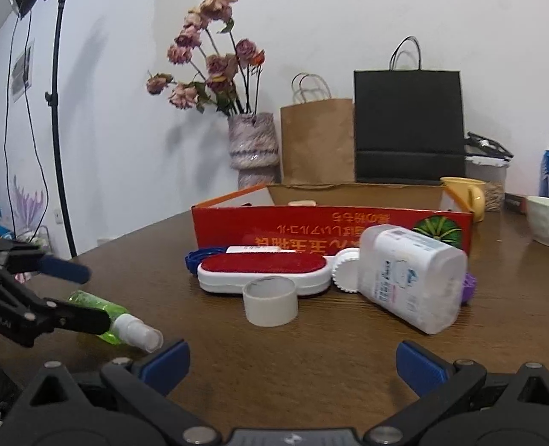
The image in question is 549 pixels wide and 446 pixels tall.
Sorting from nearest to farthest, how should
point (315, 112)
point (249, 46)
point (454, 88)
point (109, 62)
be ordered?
point (454, 88) < point (249, 46) < point (315, 112) < point (109, 62)

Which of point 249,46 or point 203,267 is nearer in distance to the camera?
point 203,267

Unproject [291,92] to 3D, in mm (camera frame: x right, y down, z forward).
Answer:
(42, -375, 853)

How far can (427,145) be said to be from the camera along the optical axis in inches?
25.22

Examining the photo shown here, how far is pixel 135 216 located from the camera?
48.25 inches

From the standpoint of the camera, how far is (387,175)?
0.696 meters

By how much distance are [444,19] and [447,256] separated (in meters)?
0.790

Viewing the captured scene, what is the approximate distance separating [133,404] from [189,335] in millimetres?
189

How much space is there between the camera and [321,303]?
10.78 inches

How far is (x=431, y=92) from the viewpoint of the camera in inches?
24.05

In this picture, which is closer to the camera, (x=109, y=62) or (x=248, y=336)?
(x=248, y=336)

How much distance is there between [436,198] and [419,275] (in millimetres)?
342

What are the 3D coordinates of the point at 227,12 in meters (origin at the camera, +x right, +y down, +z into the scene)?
(-0.109, -0.468, 0.581)

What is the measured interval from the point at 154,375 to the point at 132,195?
49.07 inches

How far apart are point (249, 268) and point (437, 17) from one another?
822 mm

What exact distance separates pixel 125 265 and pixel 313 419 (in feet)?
1.244

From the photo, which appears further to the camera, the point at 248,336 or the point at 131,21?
the point at 131,21

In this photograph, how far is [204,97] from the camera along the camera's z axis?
2.657 ft

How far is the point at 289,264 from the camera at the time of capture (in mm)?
298

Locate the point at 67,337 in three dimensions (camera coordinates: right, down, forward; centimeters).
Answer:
(-20.0, 10.0, 24.0)

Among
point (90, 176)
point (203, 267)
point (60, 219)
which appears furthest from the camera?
point (60, 219)

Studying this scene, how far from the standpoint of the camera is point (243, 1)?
835mm

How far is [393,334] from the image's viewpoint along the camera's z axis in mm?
212
